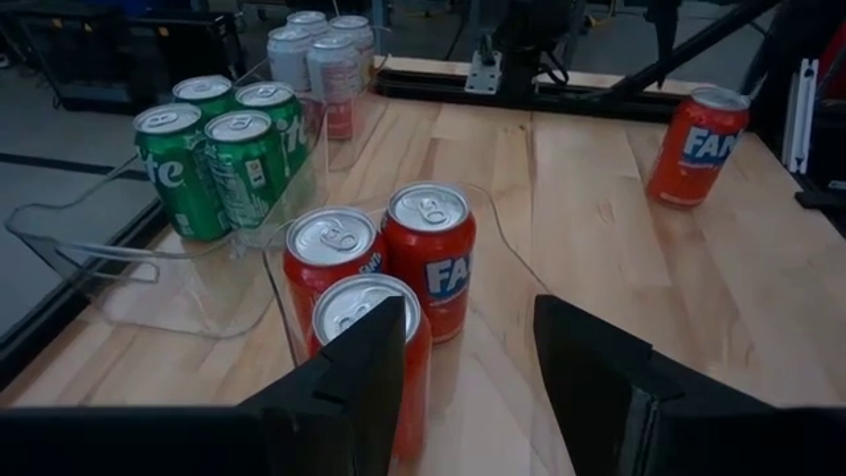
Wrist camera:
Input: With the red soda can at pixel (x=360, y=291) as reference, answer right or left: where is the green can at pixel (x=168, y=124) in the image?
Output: Left
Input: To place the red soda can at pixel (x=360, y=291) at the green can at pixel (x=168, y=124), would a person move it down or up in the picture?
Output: Up
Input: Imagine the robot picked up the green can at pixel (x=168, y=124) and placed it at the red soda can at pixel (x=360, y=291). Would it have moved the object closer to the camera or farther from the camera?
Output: Closer
